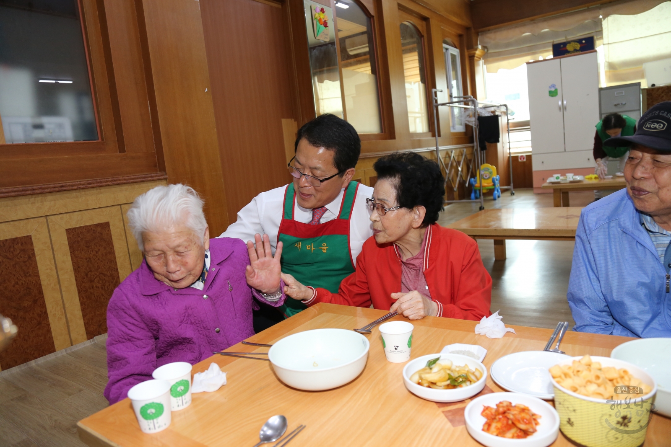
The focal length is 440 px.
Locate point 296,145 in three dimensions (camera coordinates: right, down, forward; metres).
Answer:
(-0.18, -0.36, 2.04)

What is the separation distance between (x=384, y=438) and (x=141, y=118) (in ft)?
10.6

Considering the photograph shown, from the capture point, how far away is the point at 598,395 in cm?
72

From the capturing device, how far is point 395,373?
1.01 metres

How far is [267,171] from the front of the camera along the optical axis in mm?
4629

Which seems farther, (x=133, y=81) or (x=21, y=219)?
(x=133, y=81)

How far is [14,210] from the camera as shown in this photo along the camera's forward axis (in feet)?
8.82

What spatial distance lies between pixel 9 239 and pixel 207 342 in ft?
6.53

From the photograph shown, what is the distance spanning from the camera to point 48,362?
2.84 m

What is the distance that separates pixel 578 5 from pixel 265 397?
996 cm

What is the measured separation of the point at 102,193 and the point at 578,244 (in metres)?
2.96

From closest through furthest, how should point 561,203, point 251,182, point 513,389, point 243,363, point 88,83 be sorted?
point 513,389 < point 243,363 < point 88,83 < point 251,182 < point 561,203

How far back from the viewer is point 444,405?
0.87 m

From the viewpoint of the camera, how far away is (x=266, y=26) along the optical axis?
4.67 meters

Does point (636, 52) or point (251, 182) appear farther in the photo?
point (636, 52)

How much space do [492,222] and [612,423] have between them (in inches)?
130

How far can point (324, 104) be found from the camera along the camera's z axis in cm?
512

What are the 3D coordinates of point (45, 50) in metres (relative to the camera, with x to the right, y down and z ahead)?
(-1.93, -1.15, 2.95)

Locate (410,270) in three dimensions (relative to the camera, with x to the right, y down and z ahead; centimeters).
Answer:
(30, 19, 175)

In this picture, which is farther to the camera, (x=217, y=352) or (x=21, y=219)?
(x=21, y=219)

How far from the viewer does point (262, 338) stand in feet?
4.25

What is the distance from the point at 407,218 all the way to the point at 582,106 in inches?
316

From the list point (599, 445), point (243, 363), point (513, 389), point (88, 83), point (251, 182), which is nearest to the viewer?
point (599, 445)
